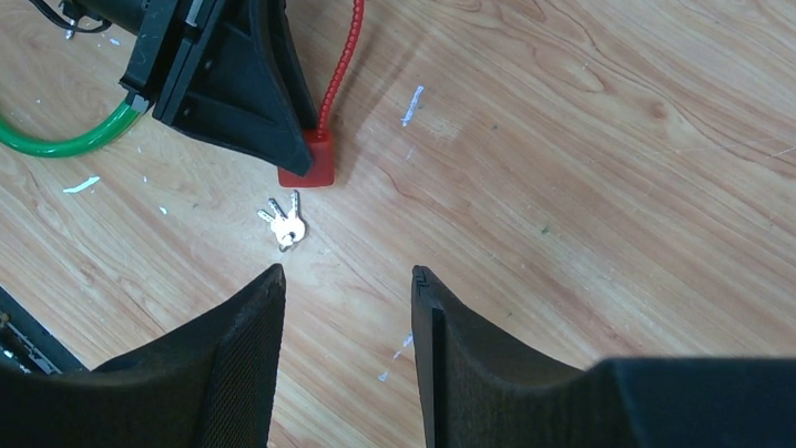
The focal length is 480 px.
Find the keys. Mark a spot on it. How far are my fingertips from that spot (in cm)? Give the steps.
Where the fingertips would meet: pixel (350, 277), depth: about 14.9 cm
Keys: pixel (284, 223), depth: about 31.2 cm
Ahead = object depth - fingertip depth = 31.2 - 14.9 = 16.3 cm
Right of the fingertips: about -4.9 cm
Down from the fingertips: about -1.4 cm
Total distance = sqrt(ahead^2 + right^2 + down^2) = sqrt(16.3^2 + (-4.9)^2 + (-1.4)^2) = 17.1 cm
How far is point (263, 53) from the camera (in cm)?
22.2
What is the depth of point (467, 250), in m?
0.287
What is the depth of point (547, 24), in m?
0.271
